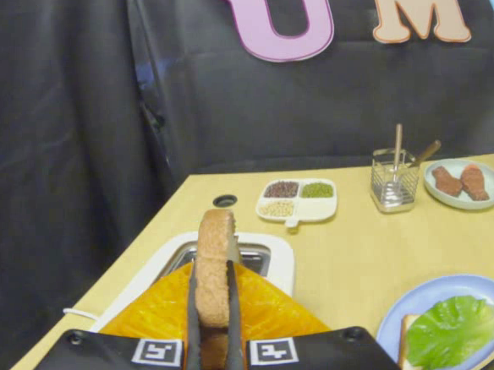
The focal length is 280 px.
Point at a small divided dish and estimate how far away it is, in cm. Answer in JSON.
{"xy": [284, 205], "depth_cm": 54.3}
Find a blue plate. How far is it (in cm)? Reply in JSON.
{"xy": [427, 290], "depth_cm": 23.3}
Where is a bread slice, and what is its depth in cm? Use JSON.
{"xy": [408, 318], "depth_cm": 20.2}
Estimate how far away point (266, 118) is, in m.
0.81
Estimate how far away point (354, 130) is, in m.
0.76
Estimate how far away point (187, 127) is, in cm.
86.1
